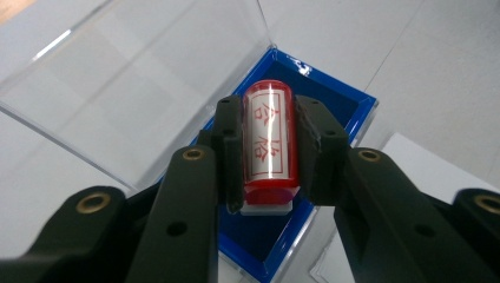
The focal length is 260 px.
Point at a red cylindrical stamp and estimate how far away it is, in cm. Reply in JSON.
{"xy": [271, 175], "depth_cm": 9.7}
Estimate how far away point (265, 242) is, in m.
0.136
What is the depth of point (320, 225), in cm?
15.2
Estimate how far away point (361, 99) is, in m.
0.169
